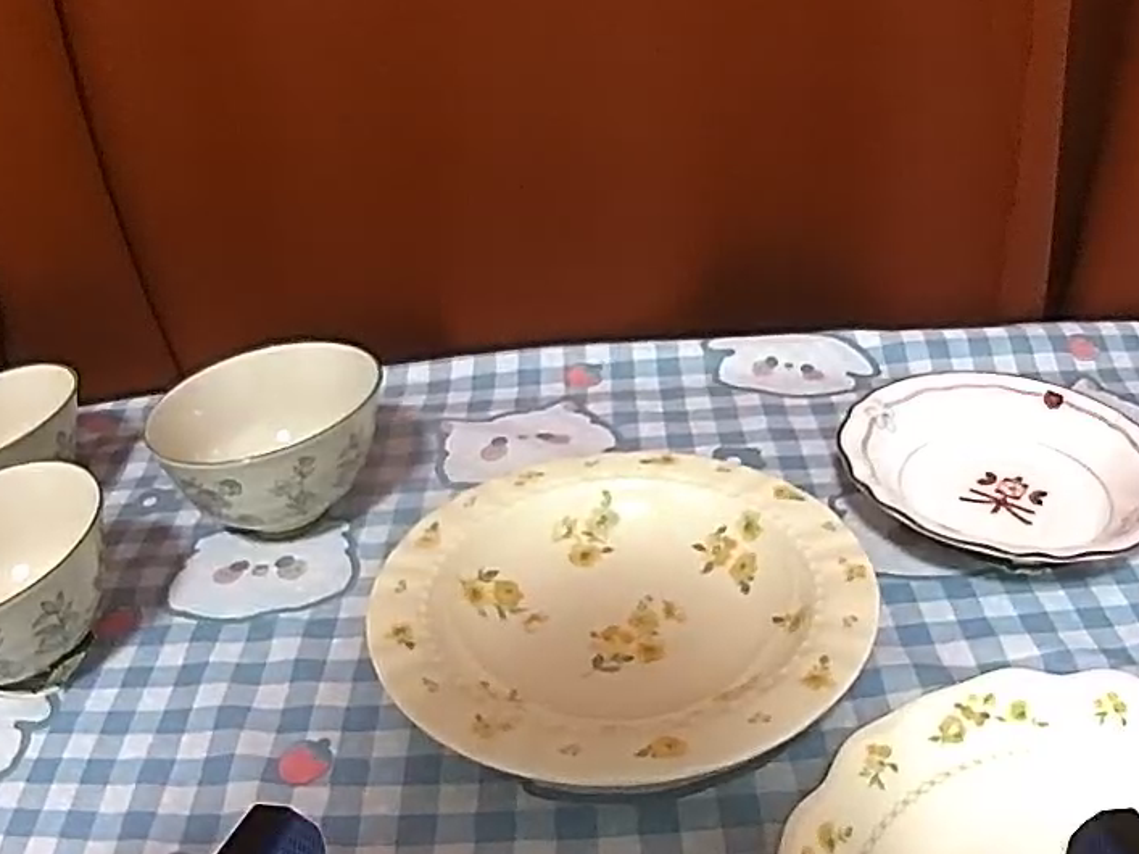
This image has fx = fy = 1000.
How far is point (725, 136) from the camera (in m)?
0.563
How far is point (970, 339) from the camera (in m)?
0.635
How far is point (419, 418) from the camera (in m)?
0.580
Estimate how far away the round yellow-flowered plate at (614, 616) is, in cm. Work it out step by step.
Real span ≈ 20.1 cm
Opposite edges: (368, 621), (877, 621)
Span in the image = 877 - 368 = 509 px
Depth = focal length * real span / span in the image = 1000 * 20.1 / 509 = 39.5 cm
